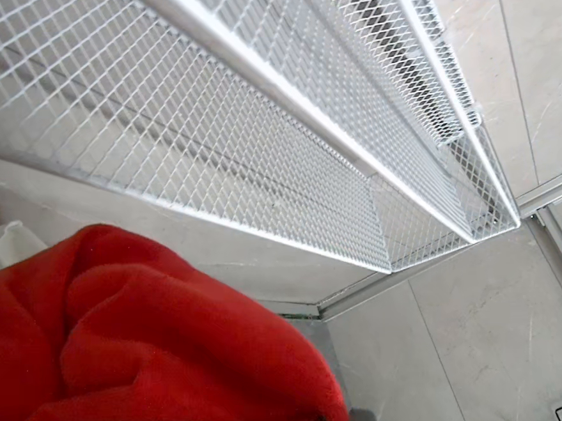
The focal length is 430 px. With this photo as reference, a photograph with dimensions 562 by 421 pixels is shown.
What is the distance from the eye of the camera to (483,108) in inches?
17.27

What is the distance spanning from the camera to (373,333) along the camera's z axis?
86.4cm

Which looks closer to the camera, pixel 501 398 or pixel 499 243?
pixel 501 398

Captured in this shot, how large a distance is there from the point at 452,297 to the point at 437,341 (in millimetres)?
84

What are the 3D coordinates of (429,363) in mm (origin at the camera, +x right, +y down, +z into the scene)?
(287, 272, 791)

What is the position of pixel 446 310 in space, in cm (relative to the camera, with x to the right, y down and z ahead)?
(32.1, 17.9, 79.1)

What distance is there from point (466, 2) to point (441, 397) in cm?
67.8

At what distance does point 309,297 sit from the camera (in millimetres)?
858

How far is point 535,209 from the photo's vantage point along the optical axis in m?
0.718

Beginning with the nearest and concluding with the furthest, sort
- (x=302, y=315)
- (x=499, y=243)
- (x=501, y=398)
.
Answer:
(x=501, y=398), (x=499, y=243), (x=302, y=315)

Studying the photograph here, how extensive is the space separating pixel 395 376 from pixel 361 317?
127mm

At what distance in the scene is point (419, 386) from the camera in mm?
792

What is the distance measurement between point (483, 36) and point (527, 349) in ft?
1.878

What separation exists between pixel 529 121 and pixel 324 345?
0.533m

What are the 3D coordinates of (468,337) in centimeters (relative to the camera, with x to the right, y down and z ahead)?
(35.0, 22.0, 75.6)

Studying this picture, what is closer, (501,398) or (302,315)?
(501,398)

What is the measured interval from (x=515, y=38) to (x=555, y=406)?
593mm

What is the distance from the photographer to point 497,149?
534 millimetres

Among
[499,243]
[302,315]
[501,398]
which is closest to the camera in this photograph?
[501,398]

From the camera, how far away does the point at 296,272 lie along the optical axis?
709 millimetres

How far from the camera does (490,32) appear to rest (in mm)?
338

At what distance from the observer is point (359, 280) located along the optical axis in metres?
0.866
